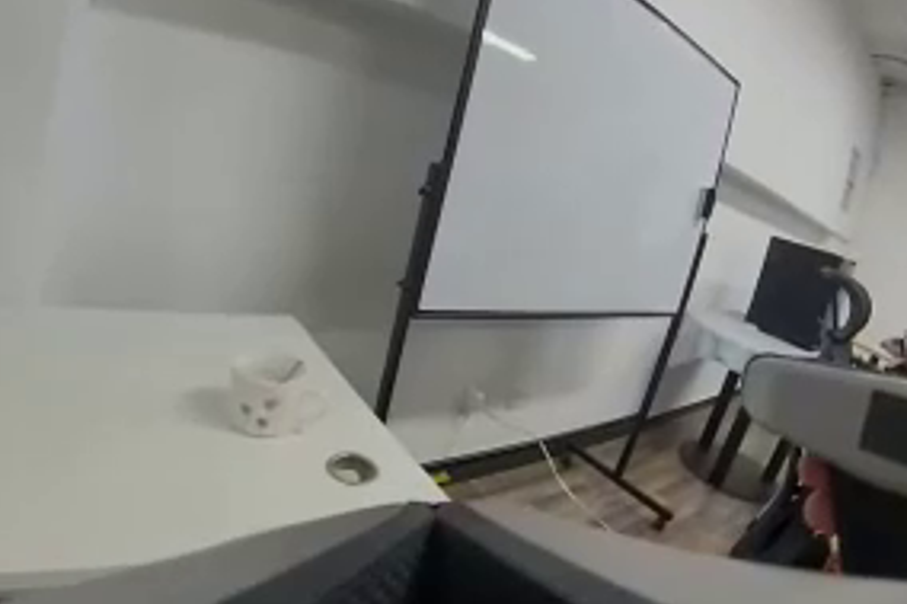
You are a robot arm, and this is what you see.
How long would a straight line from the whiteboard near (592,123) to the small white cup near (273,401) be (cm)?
99.7 cm

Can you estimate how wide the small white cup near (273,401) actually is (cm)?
11.1 cm

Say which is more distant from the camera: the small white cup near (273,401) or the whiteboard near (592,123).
the whiteboard

